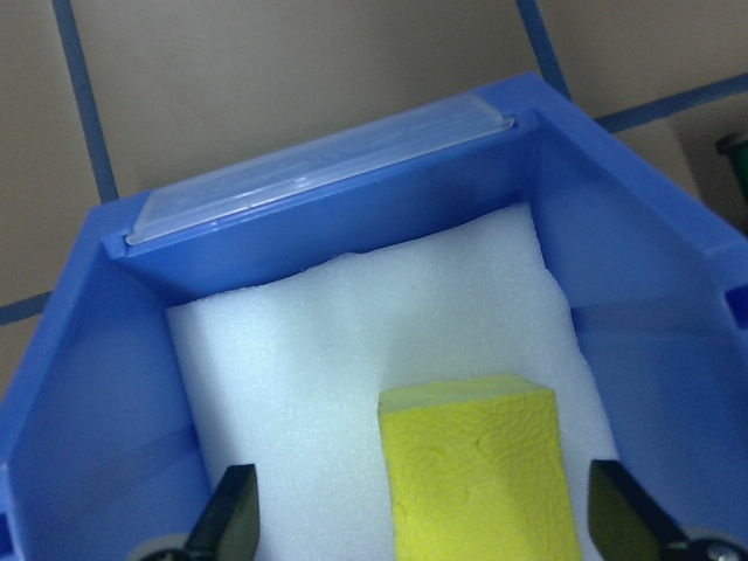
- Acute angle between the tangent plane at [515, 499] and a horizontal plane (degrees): 5°
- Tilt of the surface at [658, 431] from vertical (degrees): 2°
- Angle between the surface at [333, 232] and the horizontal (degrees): 67°
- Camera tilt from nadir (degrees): 7°
